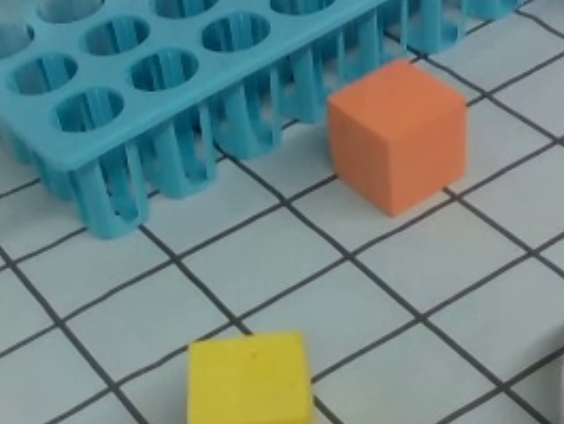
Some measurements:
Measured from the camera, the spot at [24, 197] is 0.501 m away.
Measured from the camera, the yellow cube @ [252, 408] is 0.355 m away.
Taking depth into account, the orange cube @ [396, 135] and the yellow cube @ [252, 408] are 0.131 m apart.
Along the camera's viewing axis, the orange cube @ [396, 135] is 0.447 m out.
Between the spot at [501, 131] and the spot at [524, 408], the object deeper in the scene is the spot at [501, 131].
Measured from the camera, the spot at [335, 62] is 0.517 m away.
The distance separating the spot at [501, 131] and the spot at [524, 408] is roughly 0.142 m.
